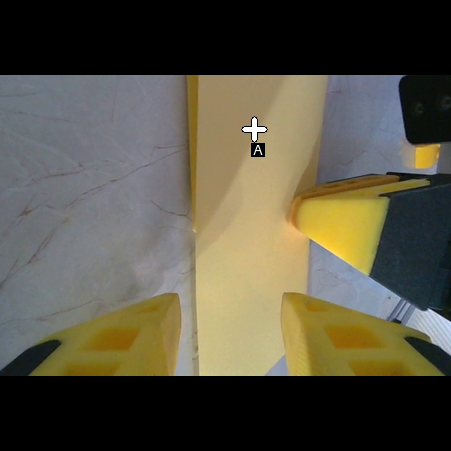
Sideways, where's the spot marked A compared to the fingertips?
Best guess: 1.1 centimetres to the right.
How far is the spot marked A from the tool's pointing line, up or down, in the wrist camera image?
4.4 centimetres up.
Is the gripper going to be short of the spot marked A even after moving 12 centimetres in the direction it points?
no
